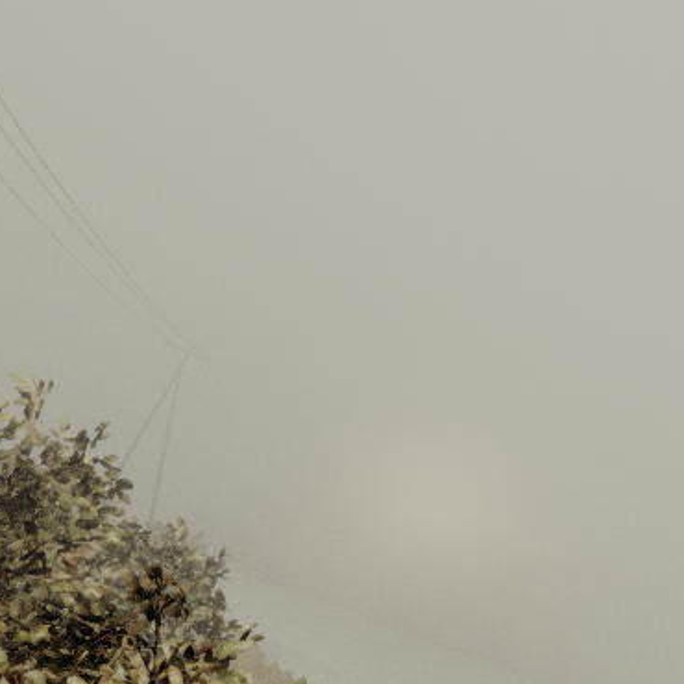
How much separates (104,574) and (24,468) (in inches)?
141

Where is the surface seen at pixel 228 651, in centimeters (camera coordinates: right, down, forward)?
(-57, 163, 298)

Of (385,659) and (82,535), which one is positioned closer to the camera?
(82,535)

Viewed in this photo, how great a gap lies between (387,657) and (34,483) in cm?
3287

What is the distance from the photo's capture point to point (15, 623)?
3132 mm

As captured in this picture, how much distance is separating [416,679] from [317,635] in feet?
20.2

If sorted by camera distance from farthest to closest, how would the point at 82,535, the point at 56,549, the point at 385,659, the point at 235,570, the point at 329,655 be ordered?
1. the point at 235,570
2. the point at 385,659
3. the point at 329,655
4. the point at 82,535
5. the point at 56,549

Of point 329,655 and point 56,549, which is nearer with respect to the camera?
point 56,549

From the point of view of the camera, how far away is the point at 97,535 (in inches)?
226

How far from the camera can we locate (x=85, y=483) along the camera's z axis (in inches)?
226

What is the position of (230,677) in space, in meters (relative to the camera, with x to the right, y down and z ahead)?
(-0.56, 1.74, 2.93)

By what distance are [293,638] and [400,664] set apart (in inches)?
366

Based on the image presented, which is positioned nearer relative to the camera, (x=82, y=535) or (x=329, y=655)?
(x=82, y=535)

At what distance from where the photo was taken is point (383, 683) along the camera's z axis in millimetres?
22915

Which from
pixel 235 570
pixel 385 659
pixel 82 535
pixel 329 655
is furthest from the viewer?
pixel 235 570
